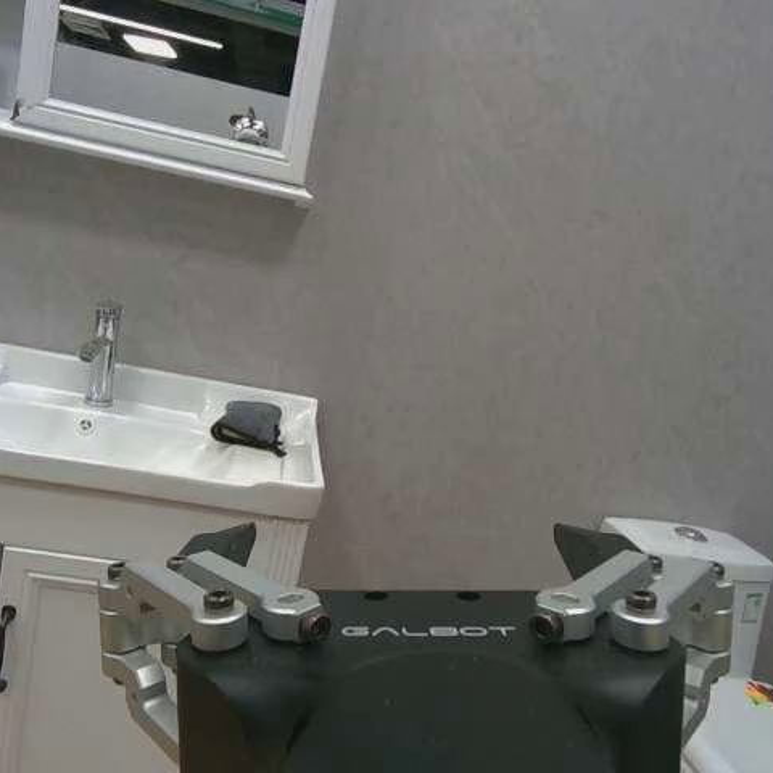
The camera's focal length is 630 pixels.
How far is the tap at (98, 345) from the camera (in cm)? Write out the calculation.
Real size ≈ 18.7 cm
Edges: (93, 404), (103, 302)
Apparent size = sqrt((103 - 93)^2 + (404 - 302)^2) = 102 px
Distance from the camera = focal length * real size / apparent size = 630 * 18.7 / 102 = 115.5 cm
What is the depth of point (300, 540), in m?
0.821
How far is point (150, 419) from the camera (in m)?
1.144
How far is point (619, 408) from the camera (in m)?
1.311
